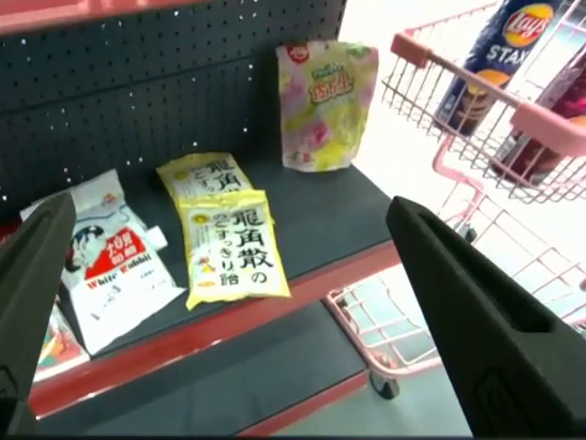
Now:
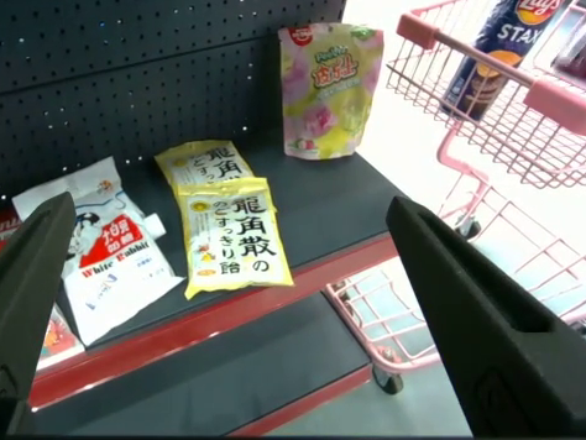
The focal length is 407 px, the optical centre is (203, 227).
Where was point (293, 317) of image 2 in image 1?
[292, 323]
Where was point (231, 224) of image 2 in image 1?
[231, 236]
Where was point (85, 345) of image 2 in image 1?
[91, 354]
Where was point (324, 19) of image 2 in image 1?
[321, 36]
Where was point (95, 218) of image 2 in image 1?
[100, 230]
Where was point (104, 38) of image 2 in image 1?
[108, 58]
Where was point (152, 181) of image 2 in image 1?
[154, 193]
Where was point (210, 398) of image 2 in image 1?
[210, 403]
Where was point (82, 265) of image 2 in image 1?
[87, 276]
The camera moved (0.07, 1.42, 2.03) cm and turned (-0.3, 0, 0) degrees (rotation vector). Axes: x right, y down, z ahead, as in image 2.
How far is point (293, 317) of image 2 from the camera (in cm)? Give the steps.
Same point in image 1: (292, 323)
Lens distortion: small
Corrected for the turn = (292, 323) rotated by (0.3, 0, 0) degrees = (292, 321)
Parallax in y = 321 − 317 = 4 px, too small to triangulate
Depth ≈ 91.3 cm
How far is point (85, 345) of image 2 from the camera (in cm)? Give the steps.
Same point in image 1: (91, 354)
Lens distortion: small
Corrected for the turn = (91, 354) rotated by (0.3, 0, 0) degrees = (91, 352)
Parallax in y = 352 − 345 = 7 px, too small to triangulate
Depth ≈ 45.7 cm
